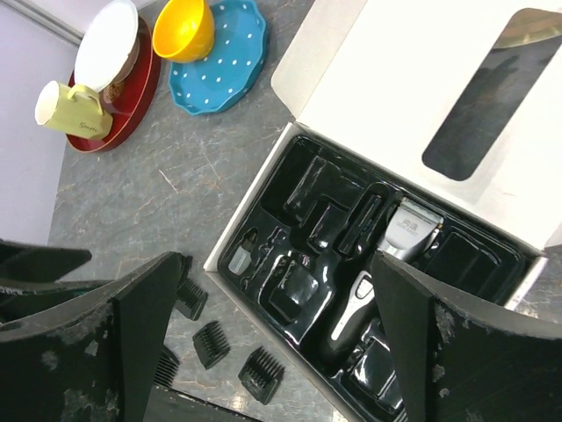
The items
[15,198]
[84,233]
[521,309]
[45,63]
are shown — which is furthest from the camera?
[45,63]

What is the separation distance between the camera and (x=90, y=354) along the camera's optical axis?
8.0cm

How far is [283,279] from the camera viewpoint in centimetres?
37.8

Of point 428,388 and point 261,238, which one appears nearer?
point 428,388

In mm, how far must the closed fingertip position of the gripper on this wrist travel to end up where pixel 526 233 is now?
217

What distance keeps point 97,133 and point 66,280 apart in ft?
0.978

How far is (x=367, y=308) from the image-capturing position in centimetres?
32.0

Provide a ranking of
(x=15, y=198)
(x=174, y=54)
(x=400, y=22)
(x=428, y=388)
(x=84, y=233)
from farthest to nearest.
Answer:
1. (x=15, y=198)
2. (x=84, y=233)
3. (x=174, y=54)
4. (x=400, y=22)
5. (x=428, y=388)

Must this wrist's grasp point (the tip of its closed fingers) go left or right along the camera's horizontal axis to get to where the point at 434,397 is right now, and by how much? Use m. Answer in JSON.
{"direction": "right", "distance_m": 0.044}

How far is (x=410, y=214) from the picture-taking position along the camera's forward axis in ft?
1.066

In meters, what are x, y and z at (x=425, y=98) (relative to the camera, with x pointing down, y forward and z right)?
(-0.104, 0.314, 0.134)

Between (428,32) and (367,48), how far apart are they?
60 millimetres

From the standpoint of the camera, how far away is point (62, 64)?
85.1cm

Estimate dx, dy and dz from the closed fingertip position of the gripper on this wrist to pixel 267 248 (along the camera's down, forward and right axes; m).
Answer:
(0.020, 0.237, -0.012)

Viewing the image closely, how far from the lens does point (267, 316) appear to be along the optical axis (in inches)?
14.67

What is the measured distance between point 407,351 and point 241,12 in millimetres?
569

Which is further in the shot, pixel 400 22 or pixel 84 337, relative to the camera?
pixel 400 22

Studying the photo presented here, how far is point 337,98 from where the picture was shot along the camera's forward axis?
1.188 feet

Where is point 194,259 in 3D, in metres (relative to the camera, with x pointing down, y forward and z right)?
(0.071, 0.511, -0.127)

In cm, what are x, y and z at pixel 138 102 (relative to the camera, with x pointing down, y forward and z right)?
(-19.9, 61.9, -25.6)

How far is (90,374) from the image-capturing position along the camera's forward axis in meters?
0.080

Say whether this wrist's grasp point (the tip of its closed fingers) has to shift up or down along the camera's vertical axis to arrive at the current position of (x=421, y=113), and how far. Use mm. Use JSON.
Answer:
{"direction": "up", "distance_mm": 111}

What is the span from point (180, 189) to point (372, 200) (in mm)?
335

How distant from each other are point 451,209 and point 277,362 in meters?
0.261

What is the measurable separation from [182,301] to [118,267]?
187 mm

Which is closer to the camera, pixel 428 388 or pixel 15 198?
pixel 428 388

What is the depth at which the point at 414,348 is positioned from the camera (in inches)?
4.13
